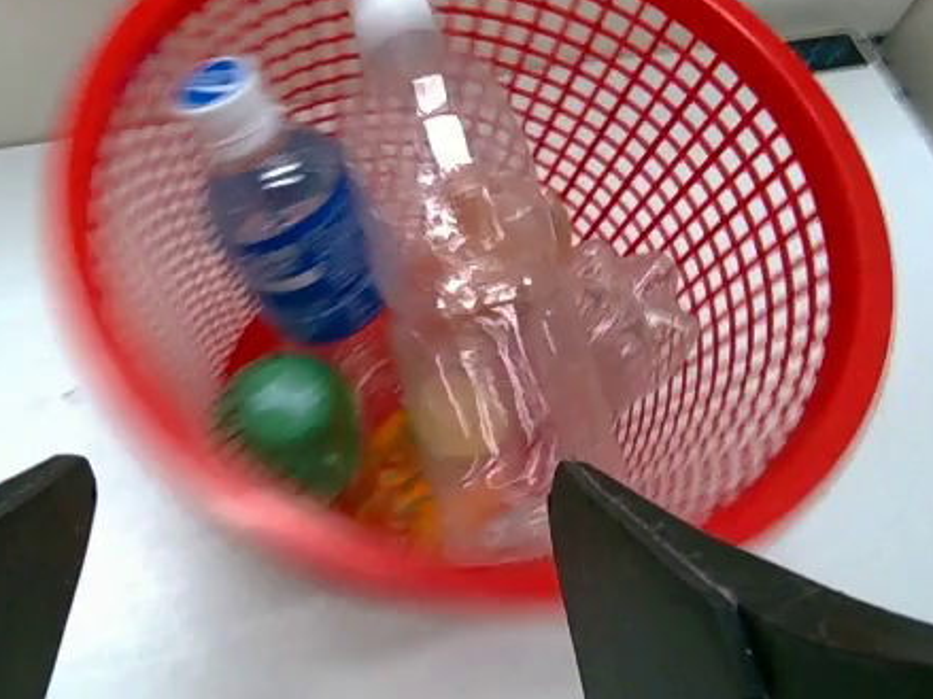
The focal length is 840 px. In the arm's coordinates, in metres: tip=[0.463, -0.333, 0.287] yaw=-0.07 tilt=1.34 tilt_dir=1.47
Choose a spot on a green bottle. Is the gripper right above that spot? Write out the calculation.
Green bottle: pixel (290, 417)
Spot straight below the gripper: (261, 668)
Error right in the picture: about 0.004 m
Error up in the picture: about 0.084 m
Picture right, in the arm's axes = (cos(yaw), sin(yaw)) = (cos(-0.07), sin(-0.07)) = (0.998, -0.070)
Picture up, in the arm's axes = (-sin(yaw), cos(yaw)) = (0.070, 0.998)
Move = error right * picture right + error up * picture up = 0.004 * (0.998, -0.070) + 0.084 * (0.070, 0.998) = (0.010, 0.084) m
Goal = tip + move = (0.463, -0.333) + (0.010, 0.084) = (0.473, -0.249) m
Distance to move = sqrt(0.010^2 + 0.084^2) = 0.085 m
Lined up (within 0.02 m)? 0.085 >= 0.02, so no
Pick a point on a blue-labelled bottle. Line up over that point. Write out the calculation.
Blue-labelled bottle: pixel (296, 232)
Spot straight below the gripper: (261, 668)
Error right in the picture: about 0.002 m
Error up in the picture: about 0.159 m
Picture right, in the arm's axes = (cos(yaw), sin(yaw)) = (cos(-0.07), sin(-0.07)) = (0.998, -0.070)
Picture up, in the arm's axes = (-sin(yaw), cos(yaw)) = (0.070, 0.998)
Move = error right * picture right + error up * picture up = 0.002 * (0.998, -0.070) + 0.159 * (0.070, 0.998) = (0.013, 0.159) m
Goal = tip + move = (0.463, -0.333) + (0.013, 0.159) = (0.476, -0.174) m
Distance to move = sqrt(0.013^2 + 0.159^2) = 0.160 m
Lined up before the move (within 0.02 m)? 0.160 >= 0.02, so no
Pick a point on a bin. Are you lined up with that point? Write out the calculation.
Bin: pixel (732, 164)
Spot straight below the gripper: (261, 668)
Error right in the picture: about 0.200 m
Error up in the picture: about 0.207 m
Picture right, in the arm's axes = (cos(yaw), sin(yaw)) = (cos(-0.07), sin(-0.07)) = (0.998, -0.070)
Picture up, in the arm's axes = (-sin(yaw), cos(yaw)) = (0.070, 0.998)
Move = error right * picture right + error up * picture up = 0.200 * (0.998, -0.070) + 0.207 * (0.070, 0.998) = (0.214, 0.193) m
Goal = tip + move = (0.463, -0.333) + (0.214, 0.193) = (0.677, -0.140) m
Distance to move = sqrt(0.214^2 + 0.193^2) = 0.288 m
Lined up (within 0.02 m)? 0.288 >= 0.02, so no
